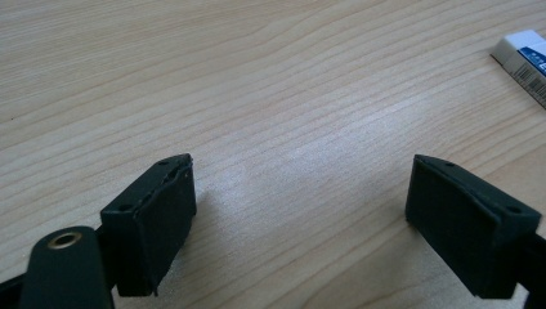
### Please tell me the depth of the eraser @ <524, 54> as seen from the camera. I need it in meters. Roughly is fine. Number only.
0.13

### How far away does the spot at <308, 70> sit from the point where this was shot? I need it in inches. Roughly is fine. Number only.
5

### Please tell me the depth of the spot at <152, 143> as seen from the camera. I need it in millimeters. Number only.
119

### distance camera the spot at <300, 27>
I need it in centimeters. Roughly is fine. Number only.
15

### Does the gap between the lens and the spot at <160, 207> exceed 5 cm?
Yes.

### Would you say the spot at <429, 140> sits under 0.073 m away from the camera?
No.

